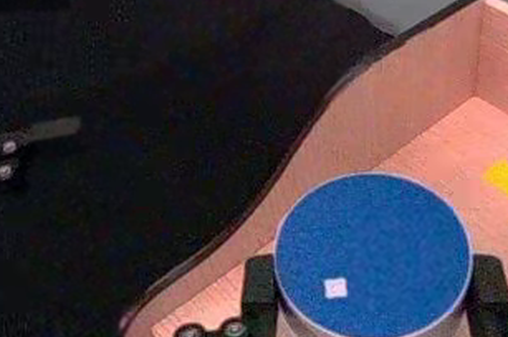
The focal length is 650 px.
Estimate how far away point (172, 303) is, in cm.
22.4
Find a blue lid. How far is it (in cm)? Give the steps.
Position in the image: (368, 258)
Edge pixels: (273, 258), (472, 258)
Apparent size = 472 - 273 = 199 px
True size ≈ 4.4 cm
Depth = focal length · true size / apparent size = 650 · 4.4 / 199 = 14.4 cm
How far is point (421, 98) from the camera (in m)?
0.274
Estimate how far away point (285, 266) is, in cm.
14.6
